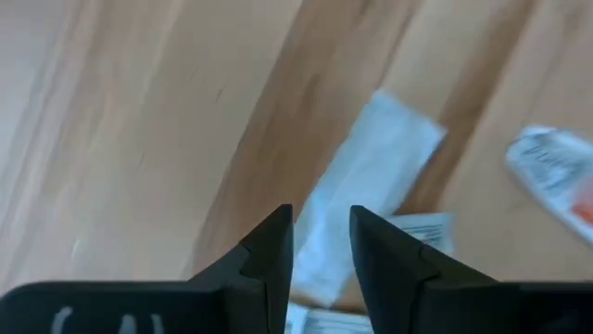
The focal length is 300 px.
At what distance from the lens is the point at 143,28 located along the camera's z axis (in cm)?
11.9

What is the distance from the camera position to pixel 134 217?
0.412 feet

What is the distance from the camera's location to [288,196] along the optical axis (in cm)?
12.5

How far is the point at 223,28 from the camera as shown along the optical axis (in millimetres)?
120

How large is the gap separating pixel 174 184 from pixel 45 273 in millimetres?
69

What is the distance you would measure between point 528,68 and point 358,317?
0.411ft

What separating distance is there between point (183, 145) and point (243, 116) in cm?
2.7

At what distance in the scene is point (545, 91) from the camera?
122 mm

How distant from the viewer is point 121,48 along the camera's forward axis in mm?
120

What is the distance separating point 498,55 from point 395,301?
110 mm

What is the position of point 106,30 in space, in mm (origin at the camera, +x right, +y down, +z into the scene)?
(-77, -56, 119)

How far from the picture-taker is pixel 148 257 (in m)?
0.13

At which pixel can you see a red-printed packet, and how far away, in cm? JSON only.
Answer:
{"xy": [556, 167], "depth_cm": 12.4}

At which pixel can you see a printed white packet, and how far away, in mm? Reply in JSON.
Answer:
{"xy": [422, 230], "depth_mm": 125}

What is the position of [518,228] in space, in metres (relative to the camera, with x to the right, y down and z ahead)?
(0.094, 0.025, 0.127)

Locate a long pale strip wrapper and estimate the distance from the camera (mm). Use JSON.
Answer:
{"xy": [365, 181], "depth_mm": 124}

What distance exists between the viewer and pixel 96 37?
0.393 ft
